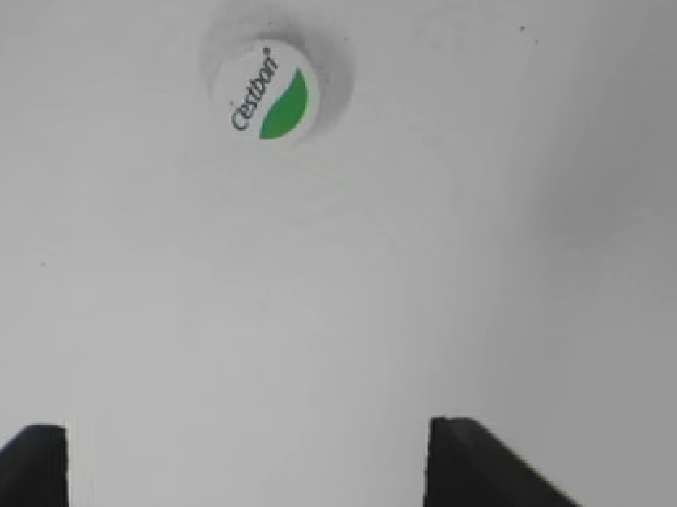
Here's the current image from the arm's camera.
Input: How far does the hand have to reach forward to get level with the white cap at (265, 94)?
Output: Approx. 123mm.
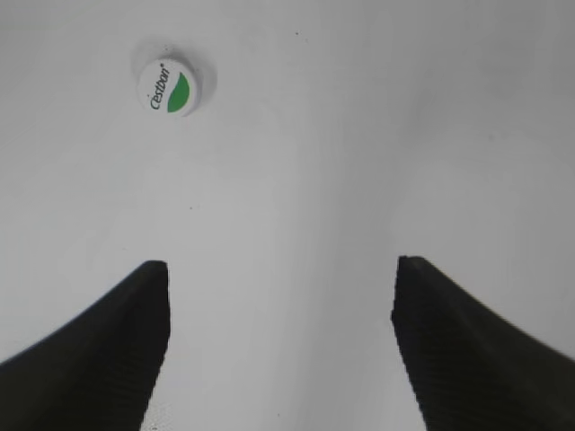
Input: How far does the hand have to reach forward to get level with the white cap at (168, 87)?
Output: Approx. 130mm.
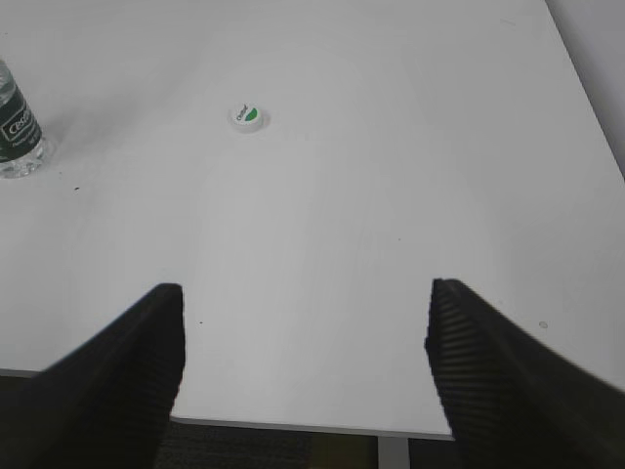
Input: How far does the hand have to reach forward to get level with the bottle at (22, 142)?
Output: Approx. 310mm.
